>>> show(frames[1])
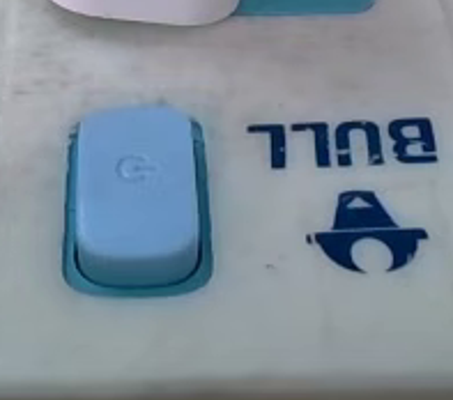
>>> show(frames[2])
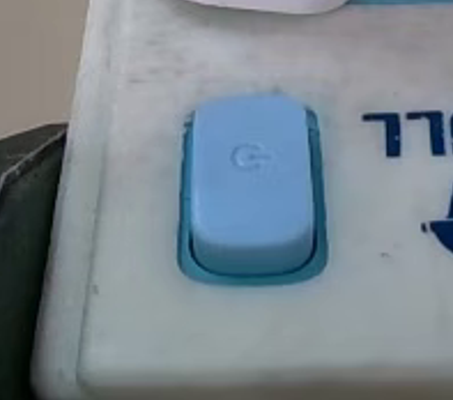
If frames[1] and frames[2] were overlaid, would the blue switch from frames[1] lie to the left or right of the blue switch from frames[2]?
left
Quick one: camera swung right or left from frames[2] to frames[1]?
right
